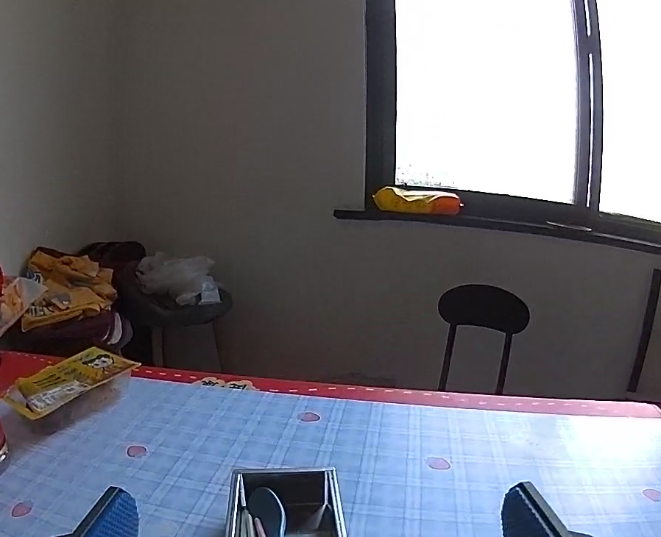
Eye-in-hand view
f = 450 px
Query: Tell me the distance between the camera and the black chair at (x=483, y=306). In centimetres, please.
Result: 113cm
Query: Depth check: which is nearer the camera, the blue slotted spatula at (x=267, y=507) or the yellow snack pack at (x=70, y=388)?
Result: the blue slotted spatula
Query: What depth does the camera see the spot at pixel (x=537, y=221) at, in centimetres?
Result: 131cm
Query: From the camera, how far is the spot at pixel (x=68, y=159), in centimetres?
Result: 118cm
Query: For the log: distance between the yellow snack pack at (x=70, y=388) and the blue slotted spatula at (x=267, y=507), in centimetres?
Result: 35cm
Query: What is the true 3D distance from the black chair at (x=483, y=306) to the spot at pixel (x=244, y=59), in centimetres?
Result: 100cm
Query: How far into the scene is the spot at pixel (x=567, y=240), counting from the camera, in centimetres?
Result: 124cm
